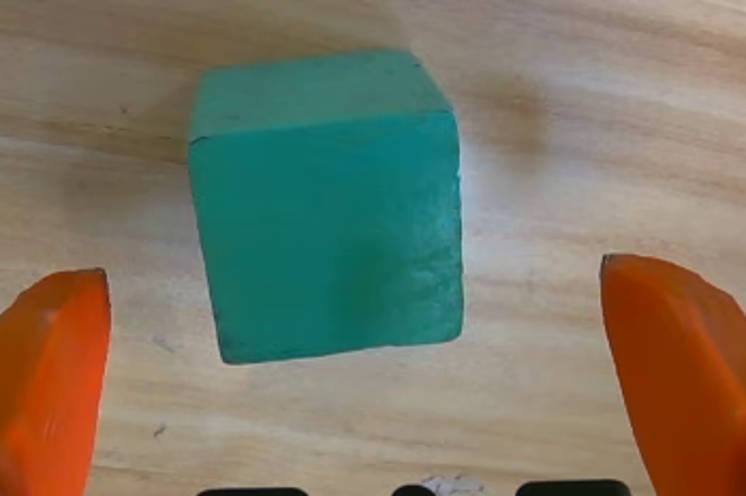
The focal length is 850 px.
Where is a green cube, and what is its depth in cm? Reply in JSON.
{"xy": [323, 159], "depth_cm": 12.4}
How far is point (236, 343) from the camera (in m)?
0.136
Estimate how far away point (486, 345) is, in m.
0.189
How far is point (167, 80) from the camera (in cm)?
15.9
